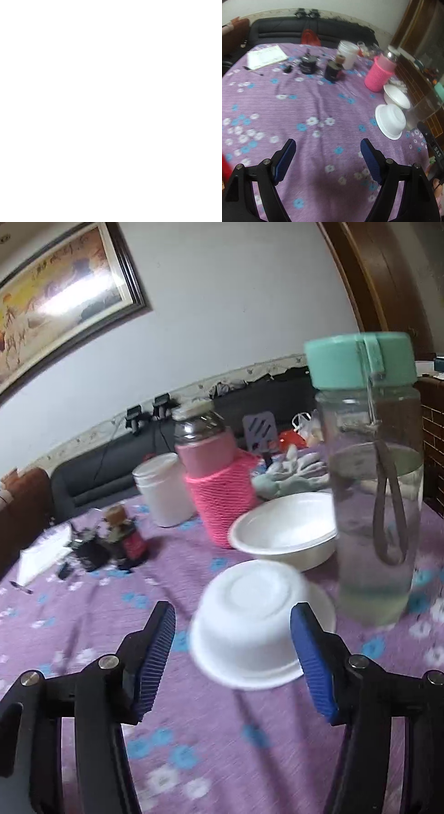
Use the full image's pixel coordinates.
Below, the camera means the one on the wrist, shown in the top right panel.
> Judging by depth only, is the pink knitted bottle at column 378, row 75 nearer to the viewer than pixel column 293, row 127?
no
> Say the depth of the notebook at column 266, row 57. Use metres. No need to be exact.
0.35
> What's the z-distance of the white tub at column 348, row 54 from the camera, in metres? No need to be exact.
0.36
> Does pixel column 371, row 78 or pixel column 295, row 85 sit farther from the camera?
pixel column 371, row 78
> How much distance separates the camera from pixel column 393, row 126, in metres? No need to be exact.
0.26
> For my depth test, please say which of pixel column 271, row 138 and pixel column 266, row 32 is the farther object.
pixel column 266, row 32
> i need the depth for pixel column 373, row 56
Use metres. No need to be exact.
0.96
